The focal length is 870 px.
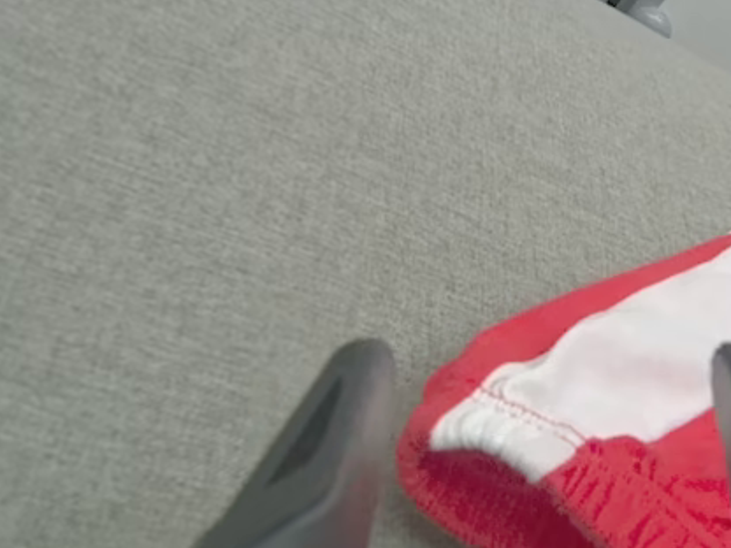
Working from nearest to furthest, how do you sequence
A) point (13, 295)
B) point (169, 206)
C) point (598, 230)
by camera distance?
1. point (13, 295)
2. point (169, 206)
3. point (598, 230)

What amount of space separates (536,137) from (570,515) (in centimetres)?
15.2

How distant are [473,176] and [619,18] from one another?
176 millimetres

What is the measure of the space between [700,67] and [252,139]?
9.50 inches

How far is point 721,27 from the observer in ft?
2.18

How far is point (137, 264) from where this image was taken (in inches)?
7.38

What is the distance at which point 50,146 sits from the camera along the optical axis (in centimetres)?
19.9

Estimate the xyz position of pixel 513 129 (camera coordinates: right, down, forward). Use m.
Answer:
(0.045, -0.045, 0.265)

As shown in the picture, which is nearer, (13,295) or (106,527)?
(106,527)

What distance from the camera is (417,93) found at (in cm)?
25.7

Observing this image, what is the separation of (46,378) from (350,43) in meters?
0.14

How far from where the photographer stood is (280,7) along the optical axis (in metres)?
0.26

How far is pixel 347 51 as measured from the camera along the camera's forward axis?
0.847ft

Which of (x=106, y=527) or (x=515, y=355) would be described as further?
(x=515, y=355)

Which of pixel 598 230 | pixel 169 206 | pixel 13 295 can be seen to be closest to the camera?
pixel 13 295

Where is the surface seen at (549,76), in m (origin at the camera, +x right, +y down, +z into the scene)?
(0.064, -0.070, 0.298)

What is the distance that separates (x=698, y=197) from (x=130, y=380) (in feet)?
0.64

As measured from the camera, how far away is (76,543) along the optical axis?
15.2 cm

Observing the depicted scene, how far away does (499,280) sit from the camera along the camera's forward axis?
21.9 cm

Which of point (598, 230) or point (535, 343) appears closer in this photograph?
point (535, 343)

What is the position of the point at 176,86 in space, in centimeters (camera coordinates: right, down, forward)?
(-4.4, -4.5, 22.3)

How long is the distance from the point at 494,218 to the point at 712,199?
0.325 feet

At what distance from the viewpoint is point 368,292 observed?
0.20 metres
